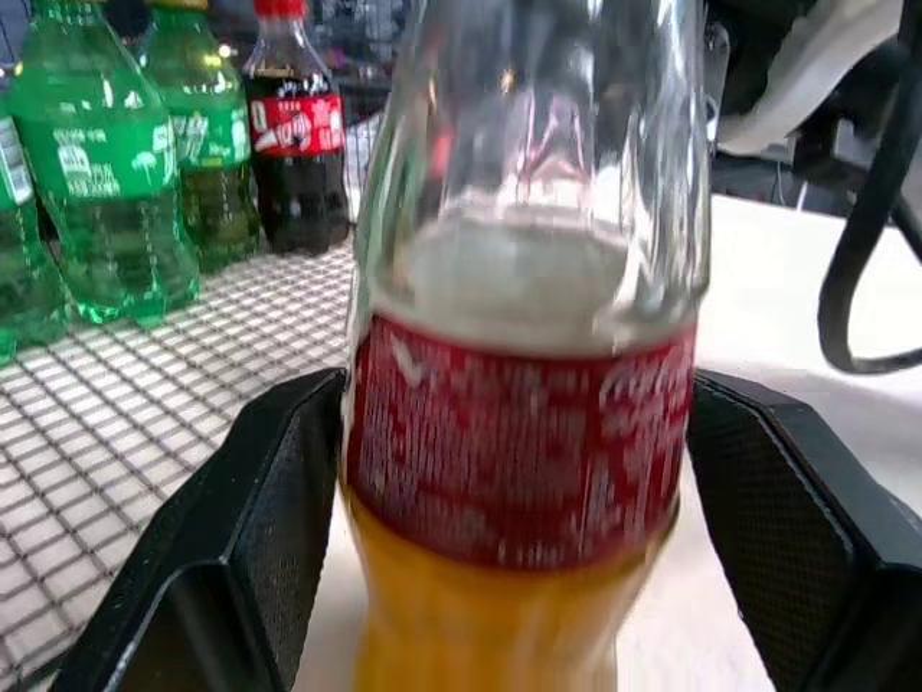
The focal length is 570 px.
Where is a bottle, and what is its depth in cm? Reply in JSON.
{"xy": [516, 402], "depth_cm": 6.5}
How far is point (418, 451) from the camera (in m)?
0.070
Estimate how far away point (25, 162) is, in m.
0.239
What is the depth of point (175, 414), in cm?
22.7
